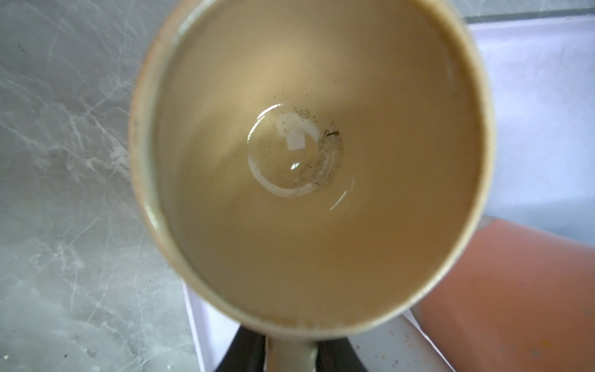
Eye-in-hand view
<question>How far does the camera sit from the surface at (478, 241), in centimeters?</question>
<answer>~11.3 centimeters</answer>
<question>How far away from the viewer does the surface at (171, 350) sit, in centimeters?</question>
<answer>~15.2 centimeters</answer>
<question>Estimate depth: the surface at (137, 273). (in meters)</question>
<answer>~0.140 meters</answer>
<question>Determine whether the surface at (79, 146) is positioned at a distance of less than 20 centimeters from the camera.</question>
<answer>Yep</answer>
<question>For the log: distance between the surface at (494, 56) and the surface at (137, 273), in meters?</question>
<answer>~0.274 meters</answer>
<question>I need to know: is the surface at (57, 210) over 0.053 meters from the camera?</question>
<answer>Yep</answer>
